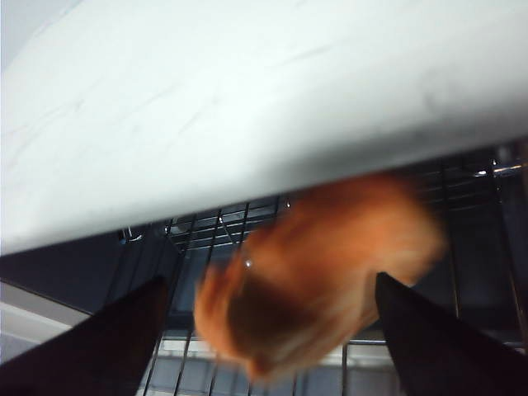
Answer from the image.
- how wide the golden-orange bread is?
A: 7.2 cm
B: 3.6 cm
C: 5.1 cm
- C: 5.1 cm
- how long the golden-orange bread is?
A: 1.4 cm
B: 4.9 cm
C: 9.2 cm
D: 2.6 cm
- C: 9.2 cm
